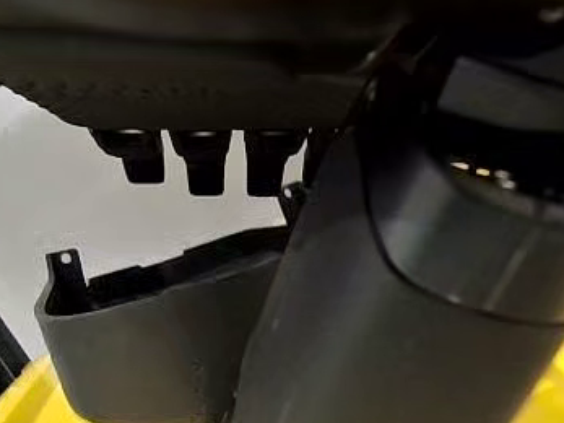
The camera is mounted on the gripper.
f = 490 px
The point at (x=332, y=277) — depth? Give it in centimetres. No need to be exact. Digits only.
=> 7
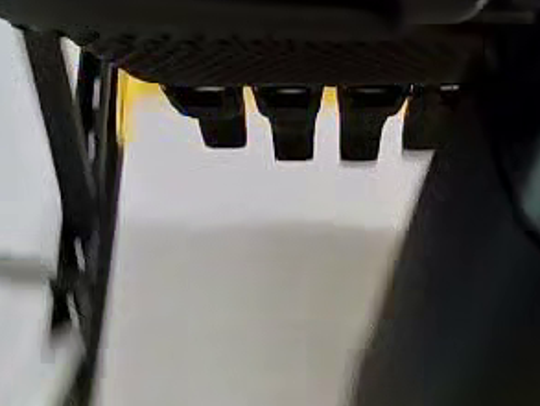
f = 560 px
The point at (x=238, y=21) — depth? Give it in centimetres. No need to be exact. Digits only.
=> 6
